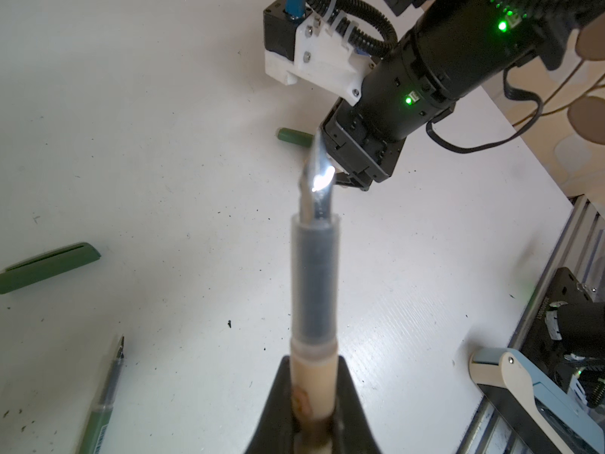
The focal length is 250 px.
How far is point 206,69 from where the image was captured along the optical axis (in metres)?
0.295

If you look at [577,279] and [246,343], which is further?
[577,279]

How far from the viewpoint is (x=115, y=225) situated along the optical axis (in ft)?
0.723

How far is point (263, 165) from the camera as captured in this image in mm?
280

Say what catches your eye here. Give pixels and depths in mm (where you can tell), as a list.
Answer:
- beige pen (314, 275)
- dark green pen (104, 397): 182 mm

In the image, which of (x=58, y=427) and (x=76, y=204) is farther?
(x=76, y=204)

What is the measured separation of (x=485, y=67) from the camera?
14.3cm

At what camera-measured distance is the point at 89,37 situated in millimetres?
264

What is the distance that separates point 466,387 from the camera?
27.4 cm

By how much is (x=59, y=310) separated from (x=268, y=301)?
15.3cm

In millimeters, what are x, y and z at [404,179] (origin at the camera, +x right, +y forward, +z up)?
(140, 339, 61)

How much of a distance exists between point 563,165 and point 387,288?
1.692 ft

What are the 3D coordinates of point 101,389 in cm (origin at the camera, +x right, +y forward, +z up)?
(-14.3, 18.7, -10.8)

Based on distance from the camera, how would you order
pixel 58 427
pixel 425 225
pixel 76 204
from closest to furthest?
1. pixel 58 427
2. pixel 76 204
3. pixel 425 225

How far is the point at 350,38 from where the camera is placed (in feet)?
0.617

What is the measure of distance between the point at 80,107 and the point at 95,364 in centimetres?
20.9

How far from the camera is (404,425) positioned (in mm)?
242

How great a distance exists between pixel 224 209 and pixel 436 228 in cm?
26.8
